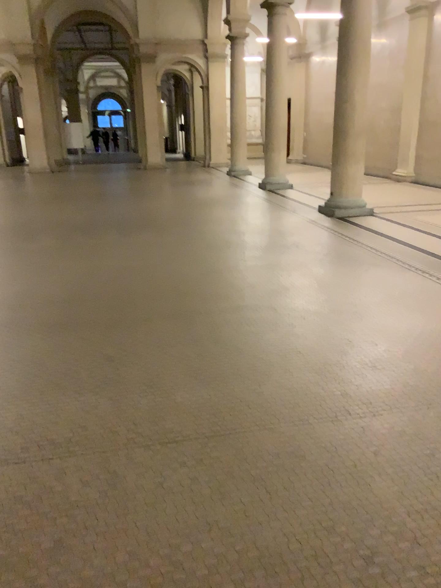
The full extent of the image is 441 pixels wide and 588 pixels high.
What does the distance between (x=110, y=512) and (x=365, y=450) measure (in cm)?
119

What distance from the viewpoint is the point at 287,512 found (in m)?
1.95

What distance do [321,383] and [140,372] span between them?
1.13 metres

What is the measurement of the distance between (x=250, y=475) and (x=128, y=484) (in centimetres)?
53

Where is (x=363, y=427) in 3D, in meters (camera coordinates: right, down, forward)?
(0.73, 0.71, 2.48)

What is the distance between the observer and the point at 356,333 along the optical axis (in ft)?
11.9

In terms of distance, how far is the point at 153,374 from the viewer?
10.1ft

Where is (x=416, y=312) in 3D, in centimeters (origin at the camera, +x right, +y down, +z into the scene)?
(161, 20, 400)

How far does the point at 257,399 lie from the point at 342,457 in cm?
63

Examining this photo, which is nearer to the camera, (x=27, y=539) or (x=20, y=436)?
(x=27, y=539)

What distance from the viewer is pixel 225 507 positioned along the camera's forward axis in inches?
78.0

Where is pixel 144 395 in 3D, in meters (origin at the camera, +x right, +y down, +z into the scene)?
(-0.44, 0.63, 2.83)

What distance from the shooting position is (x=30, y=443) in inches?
94.8

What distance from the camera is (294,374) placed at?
3031 millimetres

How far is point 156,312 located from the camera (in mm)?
4105

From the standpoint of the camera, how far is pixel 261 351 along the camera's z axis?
3.36 m

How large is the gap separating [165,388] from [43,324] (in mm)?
1518

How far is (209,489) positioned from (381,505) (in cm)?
71

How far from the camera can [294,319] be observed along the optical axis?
3891 millimetres

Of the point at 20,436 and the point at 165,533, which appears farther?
the point at 20,436
